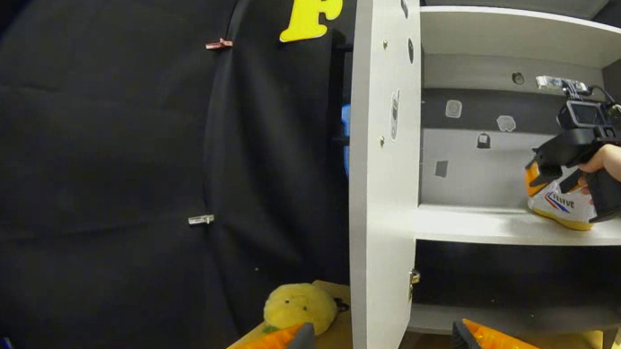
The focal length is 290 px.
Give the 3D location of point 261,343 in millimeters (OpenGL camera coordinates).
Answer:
(-30, -92, -118)

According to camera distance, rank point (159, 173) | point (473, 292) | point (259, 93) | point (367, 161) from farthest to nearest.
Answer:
point (259, 93) → point (159, 173) → point (473, 292) → point (367, 161)

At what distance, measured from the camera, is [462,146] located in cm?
62.3

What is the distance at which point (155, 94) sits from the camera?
2.534 feet

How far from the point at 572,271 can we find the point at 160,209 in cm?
120.0

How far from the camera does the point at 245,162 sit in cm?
100.1

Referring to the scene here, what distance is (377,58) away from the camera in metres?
0.207

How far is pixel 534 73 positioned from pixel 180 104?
3.391 ft

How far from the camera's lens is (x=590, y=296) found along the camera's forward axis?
1.082 ft

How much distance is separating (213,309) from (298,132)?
31.93 inches

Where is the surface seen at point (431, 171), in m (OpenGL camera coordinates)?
(0.296, 0.010, -0.665)

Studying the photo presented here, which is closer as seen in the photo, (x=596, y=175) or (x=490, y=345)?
(x=490, y=345)

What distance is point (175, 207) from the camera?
0.874 meters

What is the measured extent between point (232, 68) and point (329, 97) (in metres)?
0.413

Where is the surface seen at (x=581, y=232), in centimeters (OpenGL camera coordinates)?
(44.6, -10.8, -31.1)

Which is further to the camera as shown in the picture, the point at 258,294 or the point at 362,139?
the point at 258,294

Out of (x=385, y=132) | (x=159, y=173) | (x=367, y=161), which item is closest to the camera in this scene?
(x=367, y=161)

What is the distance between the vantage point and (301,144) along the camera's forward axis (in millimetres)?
920

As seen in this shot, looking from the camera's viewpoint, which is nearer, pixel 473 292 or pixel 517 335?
pixel 517 335

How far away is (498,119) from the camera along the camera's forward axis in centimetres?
57.4

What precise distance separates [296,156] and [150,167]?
1.562 feet

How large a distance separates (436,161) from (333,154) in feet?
1.077

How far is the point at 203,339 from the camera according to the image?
0.883 metres
